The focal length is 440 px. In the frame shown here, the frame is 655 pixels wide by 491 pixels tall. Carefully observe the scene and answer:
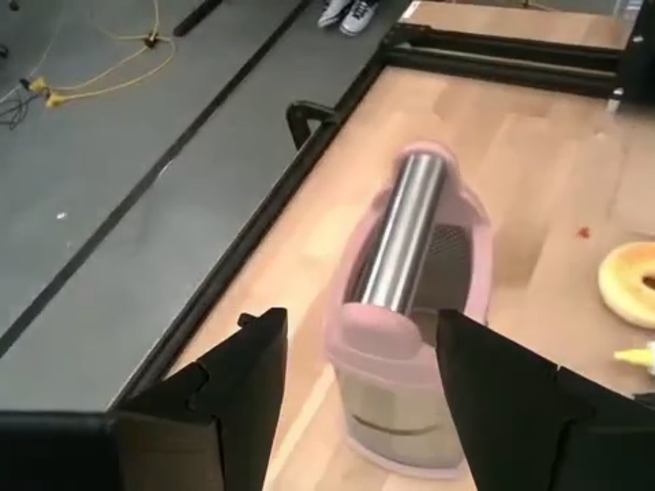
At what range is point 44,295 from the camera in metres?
1.73

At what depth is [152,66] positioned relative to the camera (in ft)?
8.53

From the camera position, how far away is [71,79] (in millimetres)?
2696

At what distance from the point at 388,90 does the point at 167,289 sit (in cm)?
125.9

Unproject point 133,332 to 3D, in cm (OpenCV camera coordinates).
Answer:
(-69.3, 30.9, 155.1)

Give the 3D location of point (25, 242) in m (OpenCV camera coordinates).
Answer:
(-1.359, -0.015, 1.943)

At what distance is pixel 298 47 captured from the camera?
2417mm

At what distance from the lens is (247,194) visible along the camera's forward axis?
6.033 ft

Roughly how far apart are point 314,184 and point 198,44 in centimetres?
250.0

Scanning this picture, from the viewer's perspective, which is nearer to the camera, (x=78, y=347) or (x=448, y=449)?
(x=448, y=449)

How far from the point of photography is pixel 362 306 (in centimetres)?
18.3

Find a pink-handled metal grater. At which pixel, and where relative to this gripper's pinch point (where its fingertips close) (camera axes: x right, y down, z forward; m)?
(404, 293), offset (0.025, 0.000, 0.080)

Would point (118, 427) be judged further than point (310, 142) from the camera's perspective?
No

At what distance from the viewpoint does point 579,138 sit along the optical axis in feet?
1.73

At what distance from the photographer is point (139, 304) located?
1.61m

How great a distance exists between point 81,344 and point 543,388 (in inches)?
70.38

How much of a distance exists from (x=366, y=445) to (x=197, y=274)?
138.1cm

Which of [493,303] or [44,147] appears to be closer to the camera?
[493,303]
